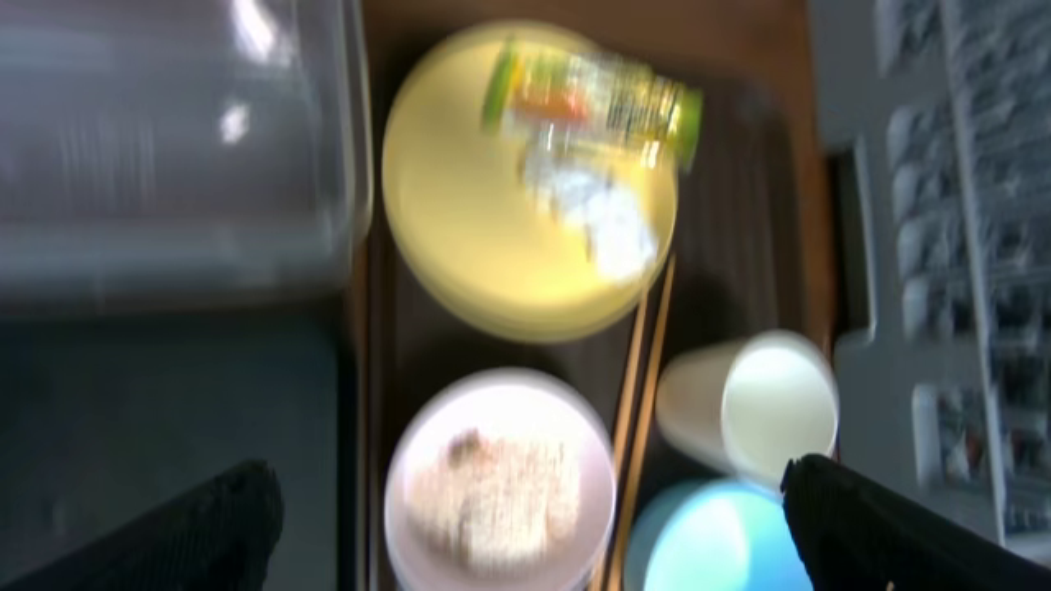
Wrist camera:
For the cup at (746,391), is its width over 7 centimeters? Return a boolean. true
